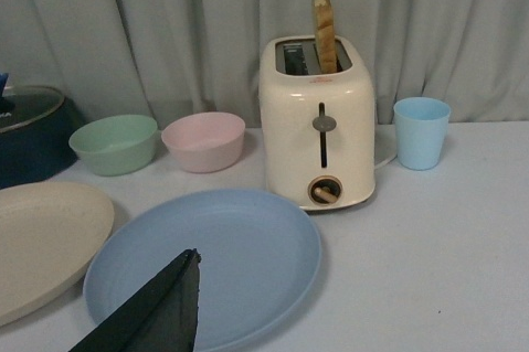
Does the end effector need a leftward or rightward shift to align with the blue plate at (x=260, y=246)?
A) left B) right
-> A
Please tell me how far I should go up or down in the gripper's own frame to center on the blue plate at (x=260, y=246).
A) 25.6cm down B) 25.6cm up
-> A
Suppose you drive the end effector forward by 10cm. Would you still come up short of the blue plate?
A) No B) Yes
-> B
